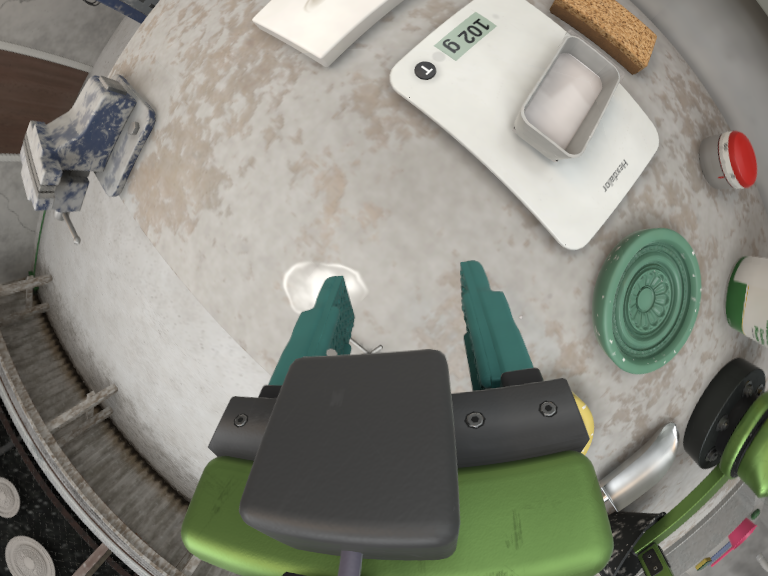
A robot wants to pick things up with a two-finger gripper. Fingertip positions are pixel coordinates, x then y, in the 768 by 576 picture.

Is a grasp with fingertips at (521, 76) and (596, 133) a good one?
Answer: Yes

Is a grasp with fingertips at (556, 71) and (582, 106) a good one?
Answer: No

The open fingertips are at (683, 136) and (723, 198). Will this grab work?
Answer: No

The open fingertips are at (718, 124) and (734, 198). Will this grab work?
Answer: Yes

